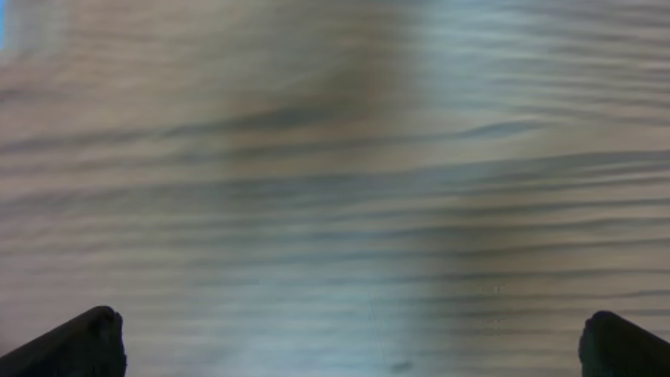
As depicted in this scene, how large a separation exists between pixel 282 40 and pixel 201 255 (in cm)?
8.6

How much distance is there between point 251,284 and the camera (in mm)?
181

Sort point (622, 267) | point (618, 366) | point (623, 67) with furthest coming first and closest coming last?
point (622, 267) → point (623, 67) → point (618, 366)

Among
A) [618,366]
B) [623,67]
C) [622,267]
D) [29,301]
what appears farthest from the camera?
[29,301]

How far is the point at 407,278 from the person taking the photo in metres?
0.175

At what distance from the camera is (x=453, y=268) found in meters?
0.172

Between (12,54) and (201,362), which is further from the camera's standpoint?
(201,362)

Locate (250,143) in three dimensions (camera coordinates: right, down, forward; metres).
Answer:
(-0.030, -0.016, 0.164)

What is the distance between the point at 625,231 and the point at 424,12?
10.8cm

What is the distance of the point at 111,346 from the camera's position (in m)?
0.095

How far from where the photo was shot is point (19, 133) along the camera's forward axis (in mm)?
170

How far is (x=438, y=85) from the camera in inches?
6.00

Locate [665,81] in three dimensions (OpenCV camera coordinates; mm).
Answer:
(111, -36, 145)

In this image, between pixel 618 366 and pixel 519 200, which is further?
pixel 519 200

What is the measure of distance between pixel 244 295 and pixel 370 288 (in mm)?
49

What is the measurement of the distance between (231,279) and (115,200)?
52 millimetres

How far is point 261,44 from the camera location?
0.153m

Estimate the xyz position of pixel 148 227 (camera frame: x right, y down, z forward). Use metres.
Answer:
(-0.070, 0.014, 0.177)

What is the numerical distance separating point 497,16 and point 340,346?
13.6 centimetres

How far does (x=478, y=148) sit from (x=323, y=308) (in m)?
0.085

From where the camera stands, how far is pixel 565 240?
16.5cm

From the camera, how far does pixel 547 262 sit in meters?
0.168
